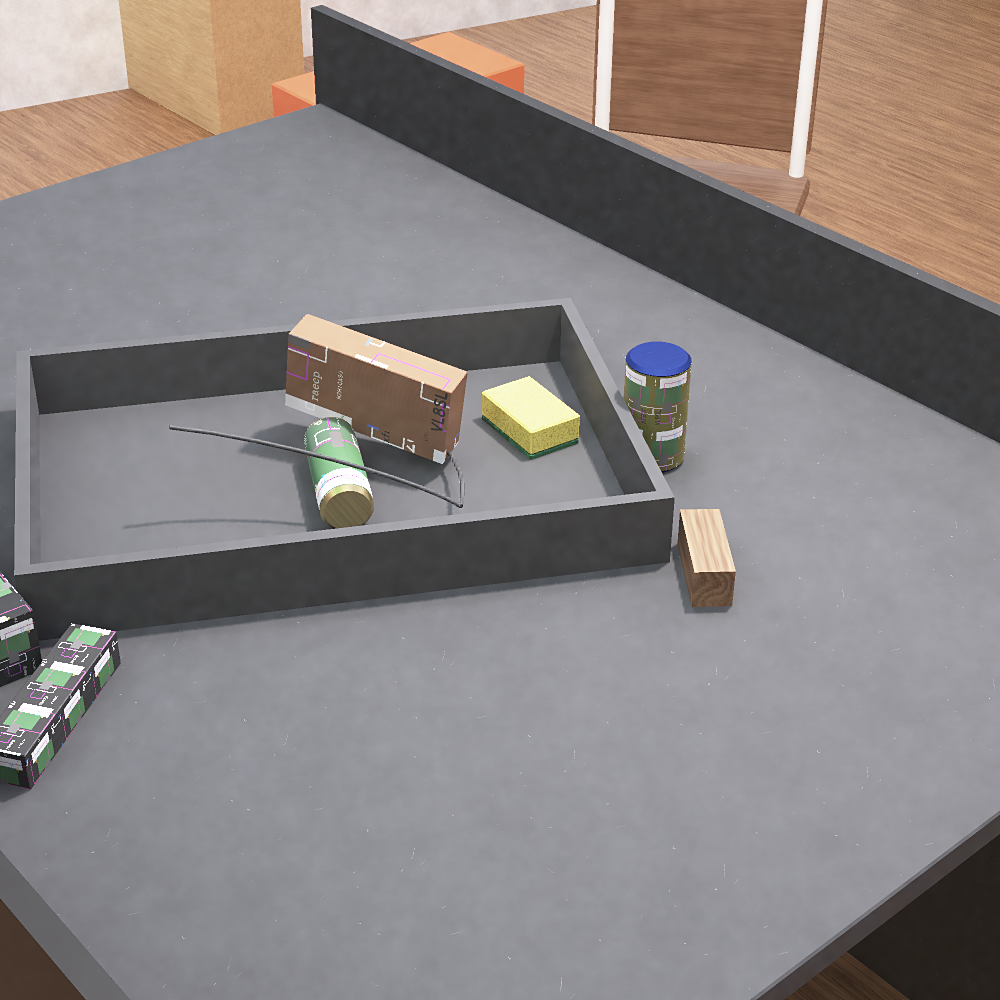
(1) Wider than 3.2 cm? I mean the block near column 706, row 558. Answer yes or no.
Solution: yes
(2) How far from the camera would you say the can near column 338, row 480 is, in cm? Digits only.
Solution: 173
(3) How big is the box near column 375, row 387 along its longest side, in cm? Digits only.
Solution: 19
